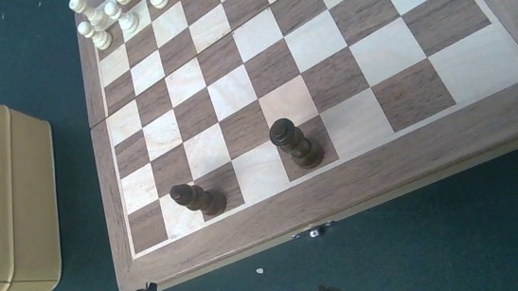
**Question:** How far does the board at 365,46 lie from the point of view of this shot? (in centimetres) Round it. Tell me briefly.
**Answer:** Seen from the camera, the board at 365,46 lies at a depth of 21 centimetres.

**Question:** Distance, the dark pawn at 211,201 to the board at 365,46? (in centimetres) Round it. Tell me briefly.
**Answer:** As the crow flies, the dark pawn at 211,201 to the board at 365,46 is 12 centimetres.

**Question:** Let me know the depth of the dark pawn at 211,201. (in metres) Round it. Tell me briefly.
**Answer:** Relative to the camera, the dark pawn at 211,201 sits at a depth of 0.22 metres.

